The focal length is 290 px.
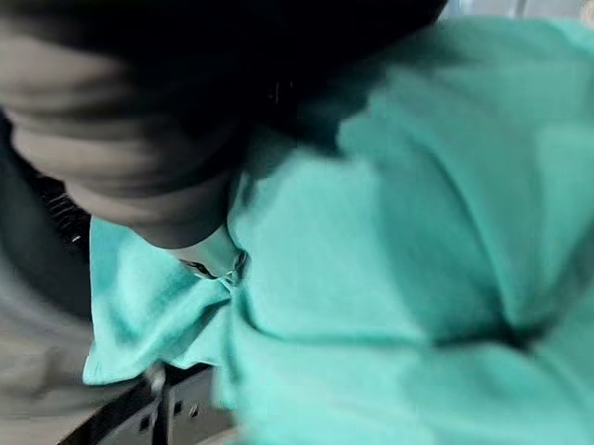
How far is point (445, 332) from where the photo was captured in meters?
0.058

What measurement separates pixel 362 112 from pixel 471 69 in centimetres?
2.5

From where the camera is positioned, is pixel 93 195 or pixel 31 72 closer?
pixel 31 72

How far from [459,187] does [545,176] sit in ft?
0.070

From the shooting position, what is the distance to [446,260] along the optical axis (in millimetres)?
58

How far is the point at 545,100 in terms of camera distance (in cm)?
6.1

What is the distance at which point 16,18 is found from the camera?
0.038 meters

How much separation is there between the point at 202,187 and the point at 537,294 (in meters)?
0.073

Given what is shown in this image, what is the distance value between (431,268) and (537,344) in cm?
2.4

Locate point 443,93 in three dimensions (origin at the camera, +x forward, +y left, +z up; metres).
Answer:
(0.063, -0.035, 0.031)

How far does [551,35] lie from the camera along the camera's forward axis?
0.202 ft

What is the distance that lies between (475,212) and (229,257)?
0.061m

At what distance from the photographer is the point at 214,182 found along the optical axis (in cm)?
6.8

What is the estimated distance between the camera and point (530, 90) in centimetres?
6.1

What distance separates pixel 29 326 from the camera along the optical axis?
0.665 ft

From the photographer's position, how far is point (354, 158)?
0.202ft

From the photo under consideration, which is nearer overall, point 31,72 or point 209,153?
point 31,72

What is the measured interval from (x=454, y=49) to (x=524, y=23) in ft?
0.057

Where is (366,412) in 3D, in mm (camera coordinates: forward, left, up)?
(59, -17, -36)

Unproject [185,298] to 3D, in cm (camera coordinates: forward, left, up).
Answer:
(10.6, 3.5, -2.2)
